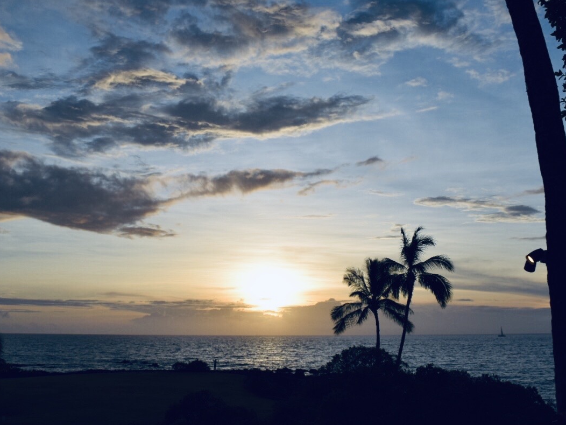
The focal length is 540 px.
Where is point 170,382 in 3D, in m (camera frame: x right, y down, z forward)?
(-8.61, 12.91, 41.64)

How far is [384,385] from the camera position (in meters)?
18.1

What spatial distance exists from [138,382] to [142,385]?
1592 mm

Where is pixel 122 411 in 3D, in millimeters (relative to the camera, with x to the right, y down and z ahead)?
(-9131, 11269, 30990)

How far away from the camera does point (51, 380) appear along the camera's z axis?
46823 millimetres

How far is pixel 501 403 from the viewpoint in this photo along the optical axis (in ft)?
59.3

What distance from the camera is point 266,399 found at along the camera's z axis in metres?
34.2

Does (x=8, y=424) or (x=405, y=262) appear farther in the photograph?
(x=405, y=262)

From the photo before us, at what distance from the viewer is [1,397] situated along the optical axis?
38.9 meters

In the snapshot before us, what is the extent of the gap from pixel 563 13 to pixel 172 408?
739 inches

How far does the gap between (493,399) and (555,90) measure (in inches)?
485

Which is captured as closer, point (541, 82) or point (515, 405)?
point (541, 82)

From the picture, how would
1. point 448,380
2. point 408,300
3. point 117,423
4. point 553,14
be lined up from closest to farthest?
point 553,14
point 448,380
point 117,423
point 408,300

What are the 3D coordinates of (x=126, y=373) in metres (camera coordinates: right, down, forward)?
(-13.90, 14.24, 48.36)

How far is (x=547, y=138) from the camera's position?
8707 millimetres

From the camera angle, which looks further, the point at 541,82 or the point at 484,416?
the point at 484,416

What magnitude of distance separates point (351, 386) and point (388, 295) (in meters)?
27.7

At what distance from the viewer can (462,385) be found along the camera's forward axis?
709 inches

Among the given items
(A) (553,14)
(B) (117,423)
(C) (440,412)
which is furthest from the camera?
(B) (117,423)

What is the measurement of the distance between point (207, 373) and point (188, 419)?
28469 millimetres

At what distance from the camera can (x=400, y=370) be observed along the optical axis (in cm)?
2074

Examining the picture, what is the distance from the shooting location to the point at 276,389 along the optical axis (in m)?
36.4

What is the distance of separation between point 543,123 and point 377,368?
1236cm
